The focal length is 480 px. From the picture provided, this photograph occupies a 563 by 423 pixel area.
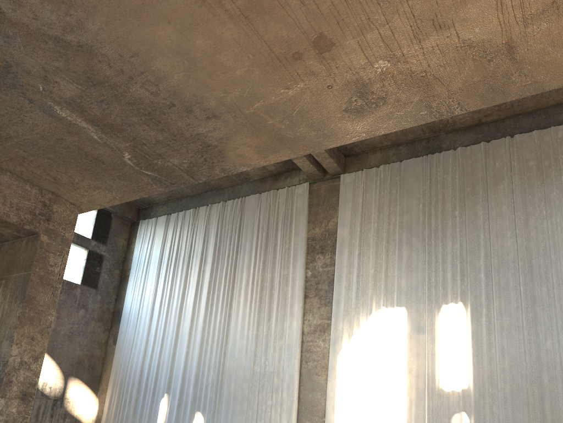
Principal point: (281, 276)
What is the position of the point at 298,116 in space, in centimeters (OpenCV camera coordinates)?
(16, -146, 441)

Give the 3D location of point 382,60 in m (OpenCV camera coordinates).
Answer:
(0.77, -1.64, 3.68)

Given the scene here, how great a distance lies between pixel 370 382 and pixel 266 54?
969cm

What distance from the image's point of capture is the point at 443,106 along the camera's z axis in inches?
162

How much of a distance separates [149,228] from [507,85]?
53.8 feet

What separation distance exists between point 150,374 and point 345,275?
7585 mm

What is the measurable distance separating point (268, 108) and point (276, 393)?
33.5 ft

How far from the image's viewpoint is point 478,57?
3.57m

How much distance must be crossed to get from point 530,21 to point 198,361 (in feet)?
44.2

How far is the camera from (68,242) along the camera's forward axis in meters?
6.51

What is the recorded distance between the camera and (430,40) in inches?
136

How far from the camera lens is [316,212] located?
1482cm

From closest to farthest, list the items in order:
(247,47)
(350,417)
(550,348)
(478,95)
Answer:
1. (247,47)
2. (478,95)
3. (550,348)
4. (350,417)

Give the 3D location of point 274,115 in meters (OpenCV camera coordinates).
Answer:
(-0.07, -1.47, 4.43)

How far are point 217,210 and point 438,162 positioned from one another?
7.65 meters

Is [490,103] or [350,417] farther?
[350,417]

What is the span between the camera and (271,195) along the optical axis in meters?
15.8

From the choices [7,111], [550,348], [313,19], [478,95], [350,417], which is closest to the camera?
[313,19]

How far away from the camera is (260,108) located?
14.3ft

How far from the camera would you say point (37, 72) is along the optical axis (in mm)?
4154

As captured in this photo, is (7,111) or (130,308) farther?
(130,308)

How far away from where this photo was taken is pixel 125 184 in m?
5.97

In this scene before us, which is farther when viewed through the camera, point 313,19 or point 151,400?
point 151,400
